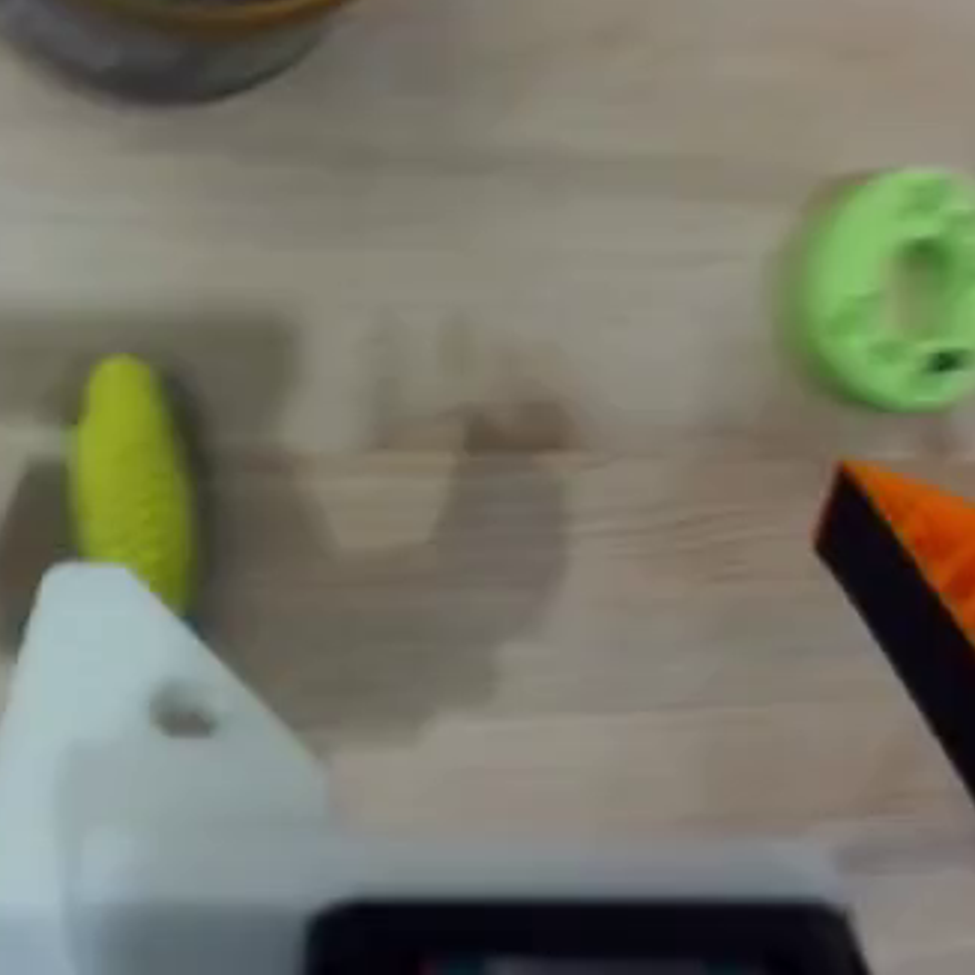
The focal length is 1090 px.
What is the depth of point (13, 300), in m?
0.337
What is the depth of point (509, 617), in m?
0.382
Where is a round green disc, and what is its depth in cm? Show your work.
Location: (910, 276)
Opposite edges: (906, 168), (906, 411)
Size in pixels = 411 − 168 = 243 px
Actual size ≈ 8.9 cm
Distance = focal length × actual size ÷ size in pixels = 1090 × 8.9 ÷ 243 = 39.9 cm
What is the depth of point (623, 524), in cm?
39.4
